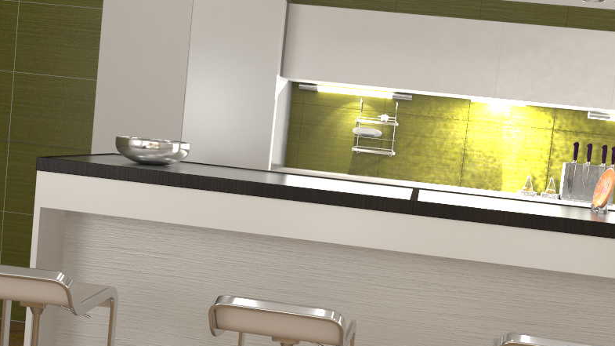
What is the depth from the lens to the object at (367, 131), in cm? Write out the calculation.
Edge pixels: (352, 129), (381, 132)
True span across the line of sight ≈ 18.0 cm
Apparent span = √((381 - 352)² + (132 - 129)²) = 29 px
Focal length ≈ 690 px
Depth = focal length · true span / apparent span = 690 · 18.0 / 29 = 428.3 cm
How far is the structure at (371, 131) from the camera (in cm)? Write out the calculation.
Edge pixels: (362, 99), (362, 153)
True span across the line of sight ≈ 33.6 cm
Apparent span = 153 - 99 = 54 px
Depth = focal length · true span / apparent span = 690 · 33.6 / 54 = 429.3 cm
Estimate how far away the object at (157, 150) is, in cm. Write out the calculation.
Edge pixels: (116, 148), (187, 154)
True span across the line of sight ≈ 31.1 cm
Apparent span = √((187 - 116)² + (154 - 148)²) = 71 px
Depth = focal length · true span / apparent span = 690 · 31.1 / 71 = 302.2 cm
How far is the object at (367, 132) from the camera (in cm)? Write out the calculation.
Edge pixels: (352, 131), (382, 133)
True span across the line of sight ≈ 18.1 cm
Apparent span = √((382 - 352)² + (133 - 131)²) = 30 px
Depth = focal length · true span / apparent span = 690 · 18.1 / 30 = 416.3 cm
